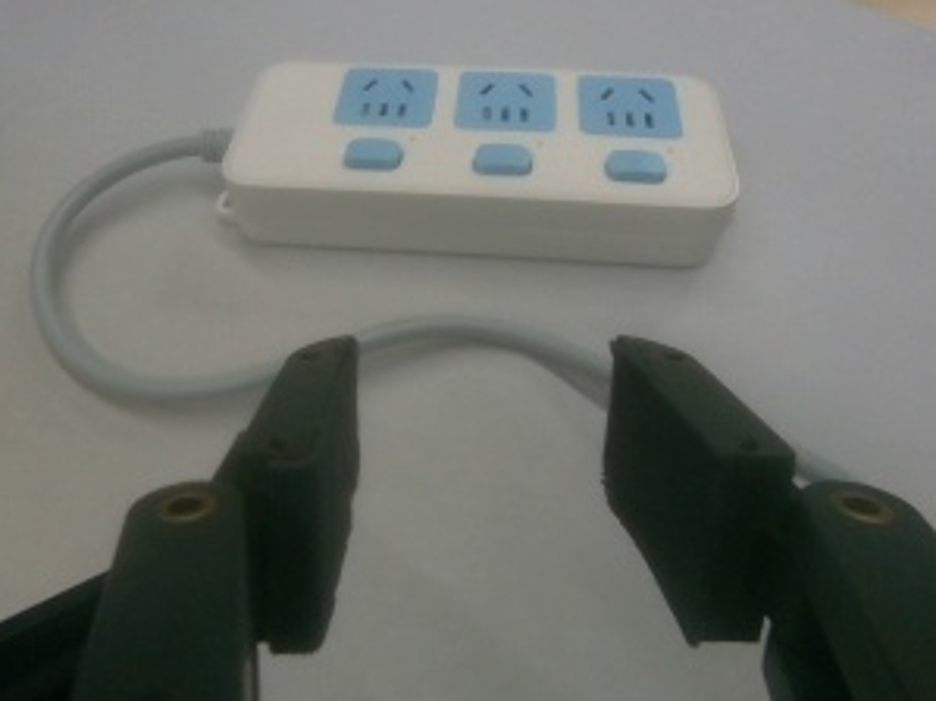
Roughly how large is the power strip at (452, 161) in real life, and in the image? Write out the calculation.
Physical size ≈ 16.4 cm
Opposite edges: (228, 152), (735, 173)
Size in pixels = √((735 - 228)² + (173 - 152)²) = 507 px
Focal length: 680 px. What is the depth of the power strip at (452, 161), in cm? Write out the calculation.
Distance from the camera = focal length × physical size / size in pixels = 680 × 16.4 / 507 = 22.0 cm
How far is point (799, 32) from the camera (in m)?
0.31
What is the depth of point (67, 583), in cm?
17.2
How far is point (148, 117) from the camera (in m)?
0.29
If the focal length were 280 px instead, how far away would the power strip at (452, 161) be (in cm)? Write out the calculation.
Distance from the camera = focal length × physical size / size in pixels = 280 × 16.4 / 507 = 9.1 cm
